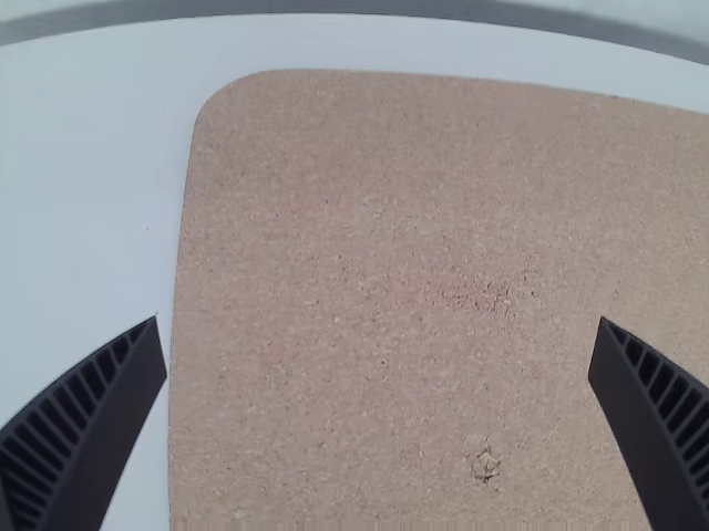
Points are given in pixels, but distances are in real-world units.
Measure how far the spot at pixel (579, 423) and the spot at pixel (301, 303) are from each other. ~123 millimetres
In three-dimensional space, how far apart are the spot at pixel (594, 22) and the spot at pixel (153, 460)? ~679 millimetres
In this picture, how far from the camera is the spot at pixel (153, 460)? ~208 millimetres
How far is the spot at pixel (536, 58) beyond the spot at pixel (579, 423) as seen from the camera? ~79 millimetres
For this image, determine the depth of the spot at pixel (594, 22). ~649 millimetres
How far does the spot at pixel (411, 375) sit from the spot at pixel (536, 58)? ~193 millimetres
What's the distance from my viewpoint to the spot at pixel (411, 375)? ~232 millimetres
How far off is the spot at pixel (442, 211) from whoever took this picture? ~261 millimetres
